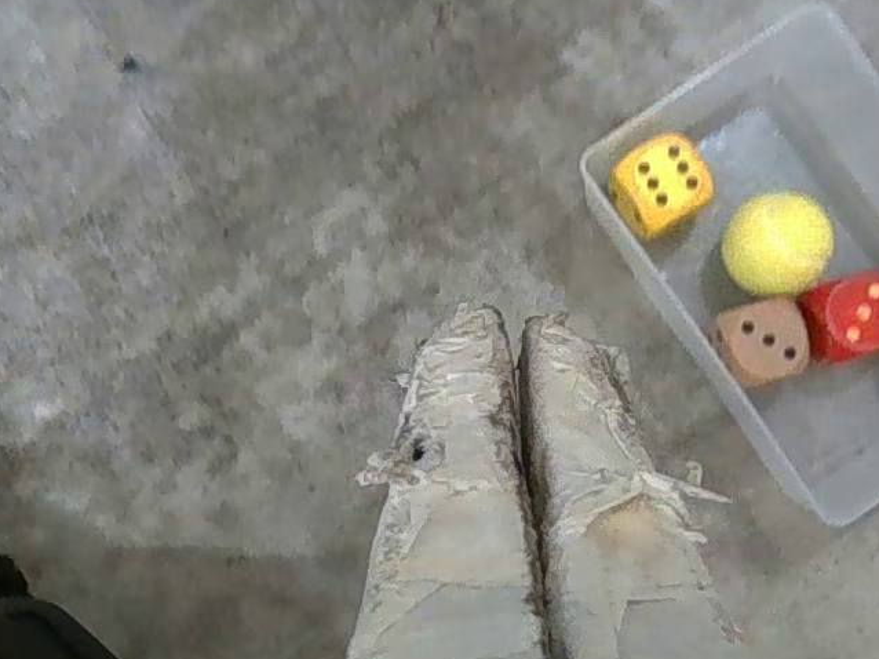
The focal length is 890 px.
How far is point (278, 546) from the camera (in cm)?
60.0
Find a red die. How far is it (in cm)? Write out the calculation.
Pixel: (852, 308)
Edges: (840, 278), (864, 354)
Size in pixels = √((864 - 840)² + (354 - 278)²) = 80 px
Real size ≈ 4.8 cm
Distance from the camera = focal length · real size / size in pixels = 890 · 4.8 / 80 = 53.4 cm
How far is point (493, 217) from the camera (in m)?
0.603
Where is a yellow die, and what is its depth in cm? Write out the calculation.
Pixel: (662, 184)
Edges: (618, 208), (702, 161)
Size in pixels = √((702 - 618)² + (208 - 161)²) = 96 px
Real size ≈ 5.7 cm
Distance from the camera = focal length · real size / size in pixels = 890 · 5.7 / 96 = 52.8 cm
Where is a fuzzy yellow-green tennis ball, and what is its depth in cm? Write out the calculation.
Pixel: (779, 243)
Edges: (722, 244), (832, 244)
Size in pixels = 832 - 722 = 110 px
Real size ≈ 6.4 cm
Distance from the camera = focal length · real size / size in pixels = 890 · 6.4 / 110 = 51.8 cm
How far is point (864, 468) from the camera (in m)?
0.575
